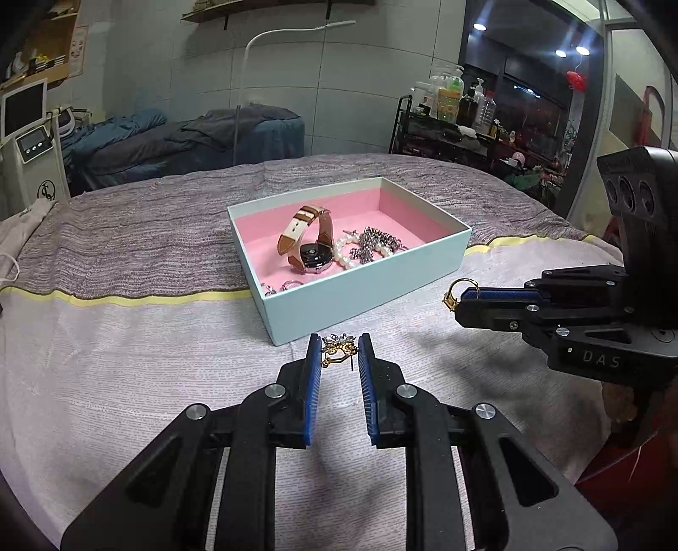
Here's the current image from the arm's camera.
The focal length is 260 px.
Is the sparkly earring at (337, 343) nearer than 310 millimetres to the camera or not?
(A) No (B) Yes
B
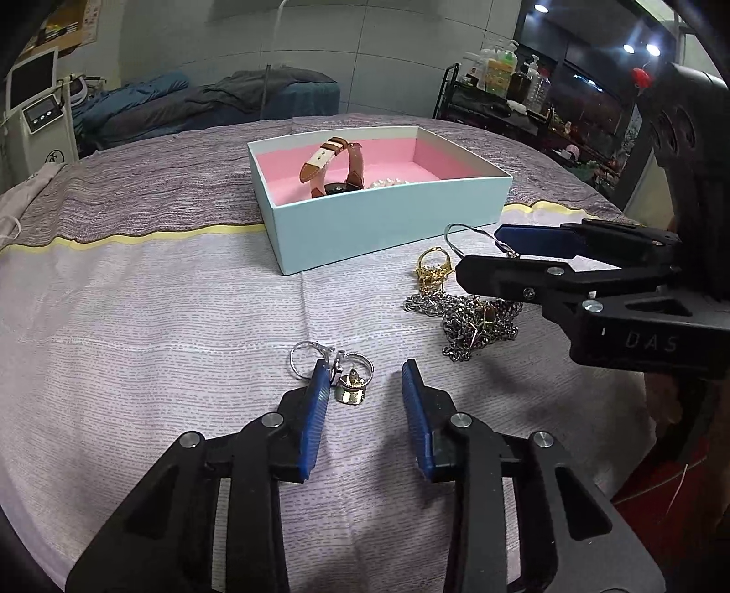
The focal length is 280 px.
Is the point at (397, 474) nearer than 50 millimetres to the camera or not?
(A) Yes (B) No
B
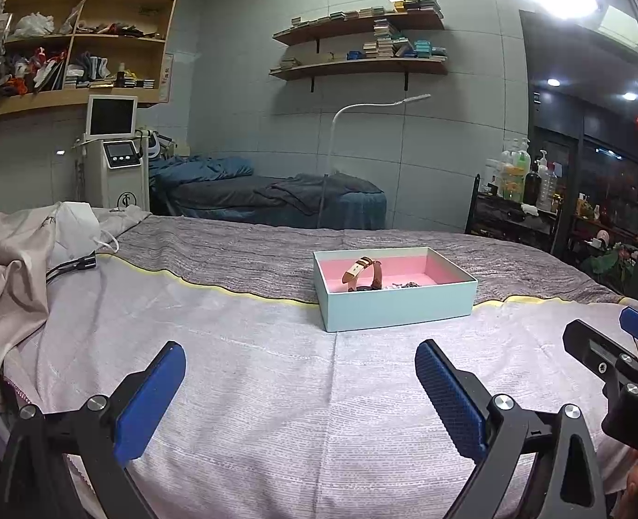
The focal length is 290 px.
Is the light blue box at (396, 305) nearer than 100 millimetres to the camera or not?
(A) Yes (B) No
B
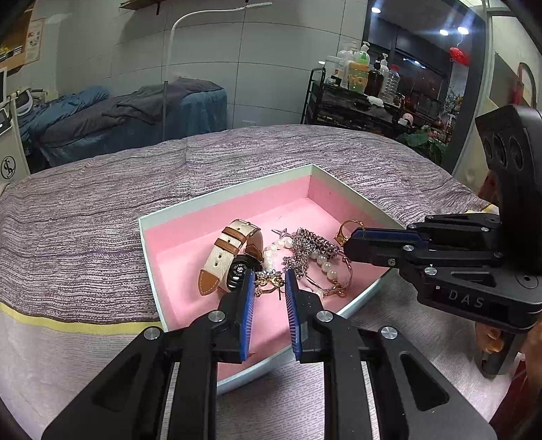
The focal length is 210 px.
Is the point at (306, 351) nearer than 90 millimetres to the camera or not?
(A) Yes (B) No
A
